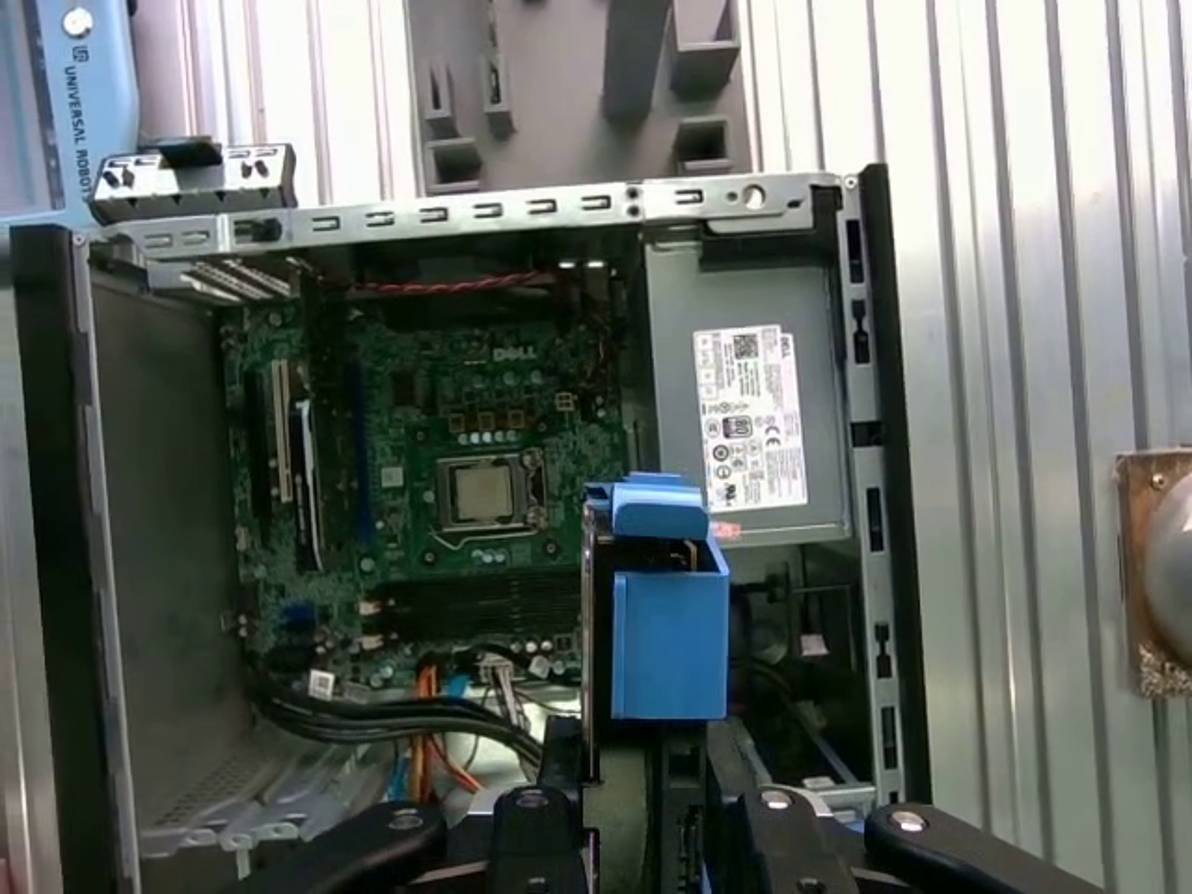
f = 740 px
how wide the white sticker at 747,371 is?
About 0.042 m.
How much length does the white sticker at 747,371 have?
It measures roughly 0.076 m.
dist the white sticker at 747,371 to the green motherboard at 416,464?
Somewhere around 0.228 m.
